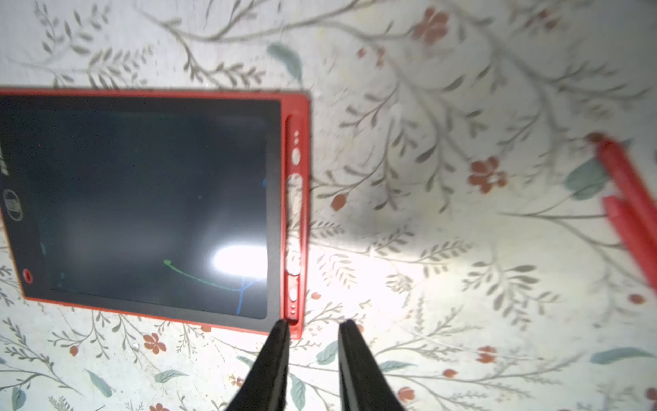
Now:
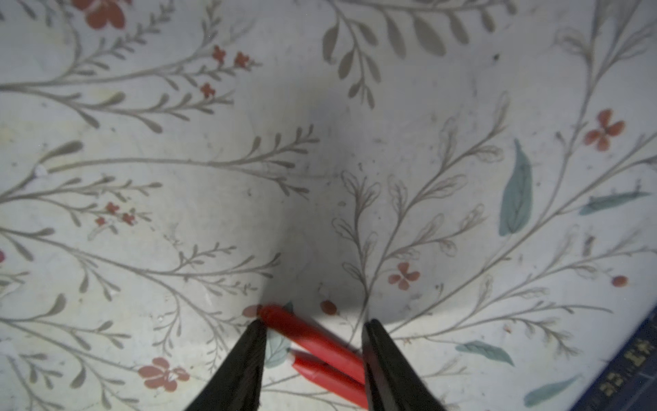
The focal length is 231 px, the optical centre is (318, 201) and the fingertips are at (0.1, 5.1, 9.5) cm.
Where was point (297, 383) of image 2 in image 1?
[591, 224]
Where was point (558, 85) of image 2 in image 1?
out of view
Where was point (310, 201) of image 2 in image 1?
out of view
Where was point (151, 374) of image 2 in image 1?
[481, 169]
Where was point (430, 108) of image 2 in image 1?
out of view
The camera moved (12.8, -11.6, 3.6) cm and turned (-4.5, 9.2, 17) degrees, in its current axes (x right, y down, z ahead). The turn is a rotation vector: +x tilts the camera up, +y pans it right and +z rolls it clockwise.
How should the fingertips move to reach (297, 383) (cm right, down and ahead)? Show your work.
Match in image 1: (591, 224)
Lens distortion: small
With the camera's turn undone = (591, 224) rotated by (4.5, -9.2, -17) degrees = (511, 140)
Parallax in y = 140 − 383 = -243 px
Pixels from centre = 140 − 201 = -61 px
Depth = (focal length × move down − pixels from centre × move ahead) ÷ parallax = (231 × (-11.6) − (-61) × 3.6) ÷ (-243) = (-2679.6 − (-219.6)) ÷ (-243) = -2460 ÷ (-243) = 10.1 cm
Right of the camera ≈ -0.9 cm
Down from the camera ≈ 7.4 cm
From the fingertips = (right, down, depth) − fingertips = (-0.9, 7.4, 10.1) − (0.1, 5.1, 9.5) = (-1.0, 2.3, 0.6) cm
Would closing now pinch that exact spot? no
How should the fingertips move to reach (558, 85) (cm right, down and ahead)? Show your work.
Match in image 1: out of view, so can't triangulate
Estimated depth ≈ 7.8 cm
Right of the camera ≈ 8.2 cm
Down from the camera ≈ -3.7 cm
From the fingertips = (right, down, depth) − fingertips = (8.2, -3.7, 7.8) − (0.1, 5.1, 9.5) = (8.1, -8.8, -1.7) cm
Would closing now pinch that exact spot? no
